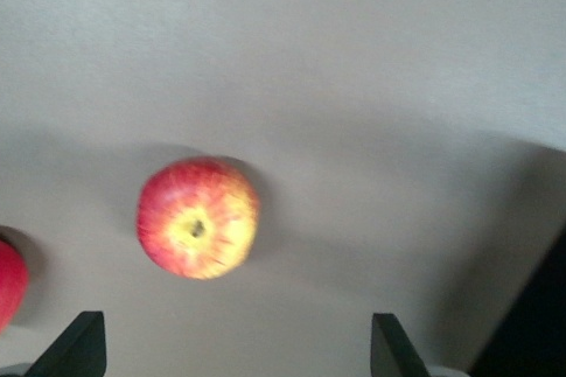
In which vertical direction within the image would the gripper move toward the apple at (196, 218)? up
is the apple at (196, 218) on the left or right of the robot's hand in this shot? left
